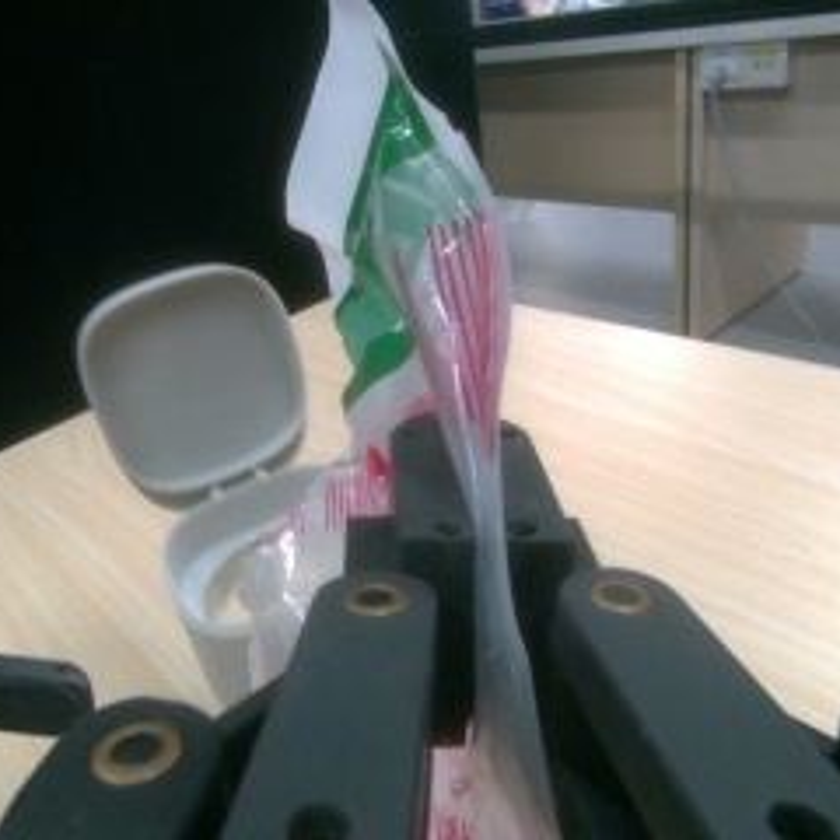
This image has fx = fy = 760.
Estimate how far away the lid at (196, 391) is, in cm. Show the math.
Actual size ≈ 7.8 cm
Endpoints: (163, 274), (223, 482)
Apparent size = √((223 − 163)² + (482 − 274)²) = 216 px
Depth = focal length × actual size / apparent size = 760 × 7.8 / 216 = 27.4 cm
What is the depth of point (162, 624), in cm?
37.8
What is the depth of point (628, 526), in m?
0.376
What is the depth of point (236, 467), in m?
0.283
